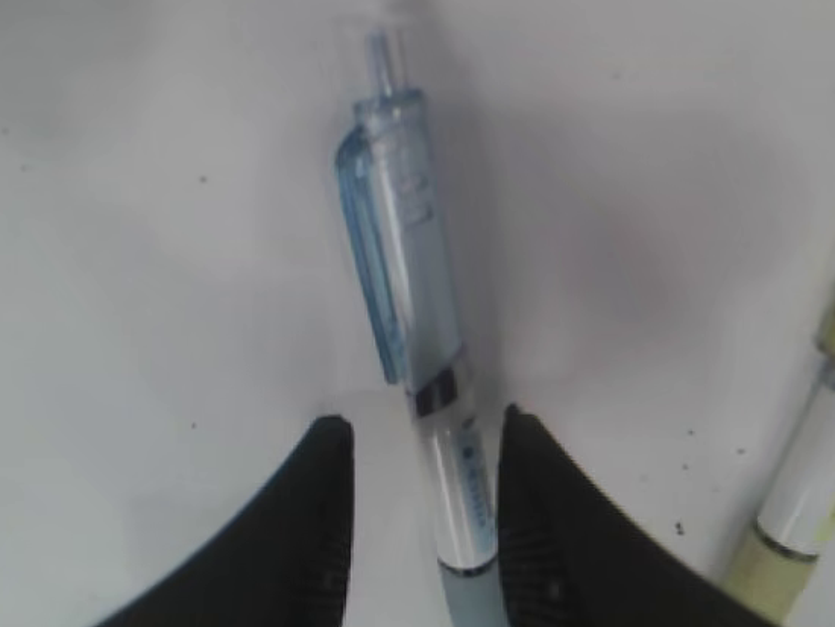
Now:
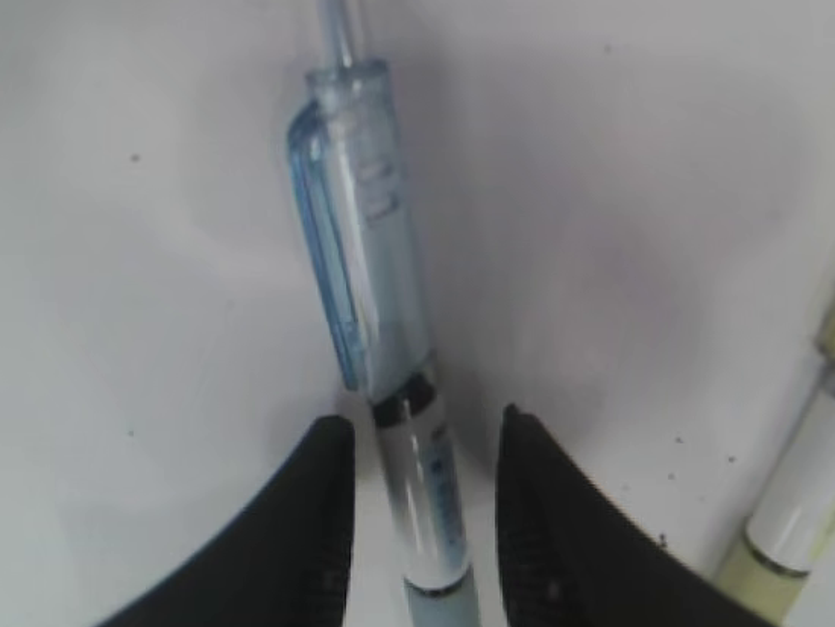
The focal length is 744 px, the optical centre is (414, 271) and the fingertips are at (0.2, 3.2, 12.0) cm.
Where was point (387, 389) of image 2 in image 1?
[422, 382]
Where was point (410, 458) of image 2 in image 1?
[443, 445]
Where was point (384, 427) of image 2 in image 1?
[422, 415]
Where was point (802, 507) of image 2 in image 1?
[808, 494]
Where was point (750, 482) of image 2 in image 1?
[759, 472]
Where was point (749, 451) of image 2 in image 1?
[757, 443]
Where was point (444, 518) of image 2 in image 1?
[475, 501]
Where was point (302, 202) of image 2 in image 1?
[349, 214]
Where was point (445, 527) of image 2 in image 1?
[476, 510]
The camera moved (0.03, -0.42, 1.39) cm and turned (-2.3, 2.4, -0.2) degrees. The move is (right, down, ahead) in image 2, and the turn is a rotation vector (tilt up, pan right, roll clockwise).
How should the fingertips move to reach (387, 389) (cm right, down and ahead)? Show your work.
In image 1: (422, 382)
Lens distortion: small
With the camera's turn undone = (422, 382) rotated by (2.3, -2.4, 0.2) degrees = (391, 352)
Parallax in y = 352 - 389 = -37 px
Pixels from centre = 352 - 271 = 81 px
Depth = (focal length * move down - pixels from centre * move ahead) / parallax = (744 * (-0.42) - 81 * 1.39) / (-37) = (-312.48 - 112.59) / (-37) = -425.07 / (-37) = 11.5 cm
Right of the camera = (x - centre x) * depth / focal length = (387 - 414) * 11.5 / 744 = -0.4 cm
Down from the camera = (y - centre y) * depth / focal length = (389 - 271) * 11.5 / 744 = 1.8 cm
Offset = (right, down, depth) - fingertips = (-0.4, 1.8, 11.5) - (0.2, 3.2, 12.0) = (-0.6, -1.4, -0.5) cm
Between the fingers? maybe
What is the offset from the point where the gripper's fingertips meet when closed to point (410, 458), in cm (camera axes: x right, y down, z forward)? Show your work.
In image 1: (443, 445)
Lens distortion: small
With the camera's turn undone = (443, 445) rotated by (2.3, -2.4, 0.2) degrees = (411, 414)
Parallax in y = 414 - 458 = -44 px
Pixels from centre = 414 - 271 = 143 px
Depth = (focal length * move down - pixels from centre * move ahead) / parallax = (744 * (-0.42) - 143 * 1.39) / (-44) = (-312.48 - 198.77) / (-44) = -511.25 / (-44) = 11.6 cm
Right of the camera = (x - centre x) * depth / focal length = (410 - 414) * 11.6 / 744 = -0.1 cm
Down from the camera = (y - centre y) * depth / focal length = (458 - 271) * 11.6 / 744 = 2.9 cm
Offset = (right, down, depth) - fingertips = (-0.1, 2.9, 11.6) - (0.2, 3.2, 12.0) = (-0.3, -0.3, -0.4) cm
Between the fingers? yes
